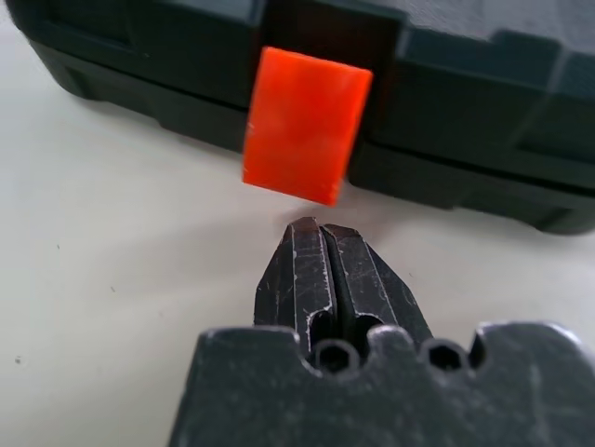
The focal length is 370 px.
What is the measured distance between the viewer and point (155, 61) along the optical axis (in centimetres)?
11.3

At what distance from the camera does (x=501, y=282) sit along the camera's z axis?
116 mm

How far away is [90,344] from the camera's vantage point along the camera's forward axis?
103mm

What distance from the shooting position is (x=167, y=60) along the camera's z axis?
0.110 meters

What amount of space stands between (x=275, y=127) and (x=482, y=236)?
0.277 feet

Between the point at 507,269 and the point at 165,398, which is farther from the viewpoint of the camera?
the point at 507,269

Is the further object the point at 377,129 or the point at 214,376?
the point at 377,129

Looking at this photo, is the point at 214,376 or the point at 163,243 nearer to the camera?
the point at 214,376

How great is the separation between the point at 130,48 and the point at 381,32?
0.076 metres

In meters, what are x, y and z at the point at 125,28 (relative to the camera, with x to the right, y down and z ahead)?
(-0.050, -0.056, 0.107)

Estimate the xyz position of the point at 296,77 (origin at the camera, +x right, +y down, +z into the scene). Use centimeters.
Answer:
(0.0, -3.2, 8.1)

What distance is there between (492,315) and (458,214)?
3.6 cm

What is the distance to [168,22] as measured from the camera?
99 millimetres

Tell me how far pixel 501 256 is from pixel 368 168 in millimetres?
53

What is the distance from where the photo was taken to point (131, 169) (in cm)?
13.4

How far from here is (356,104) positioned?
83 mm

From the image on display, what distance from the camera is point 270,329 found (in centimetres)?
5.3

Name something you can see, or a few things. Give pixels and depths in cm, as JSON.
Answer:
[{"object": "small orange latch", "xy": [306, 124], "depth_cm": 8.4}]
